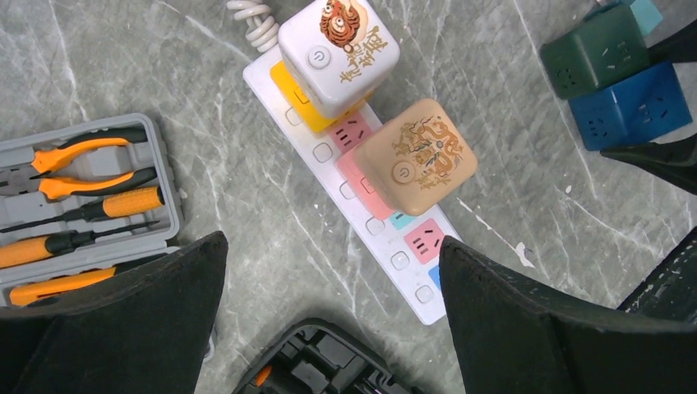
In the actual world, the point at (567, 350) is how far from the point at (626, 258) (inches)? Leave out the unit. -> 16.3
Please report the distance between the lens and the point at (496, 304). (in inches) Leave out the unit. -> 3.6
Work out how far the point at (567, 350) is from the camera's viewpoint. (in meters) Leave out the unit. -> 0.062
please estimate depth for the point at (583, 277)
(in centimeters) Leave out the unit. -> 38.0
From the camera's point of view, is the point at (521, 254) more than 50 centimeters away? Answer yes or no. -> No
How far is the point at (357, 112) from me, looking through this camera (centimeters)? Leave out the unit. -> 32.3
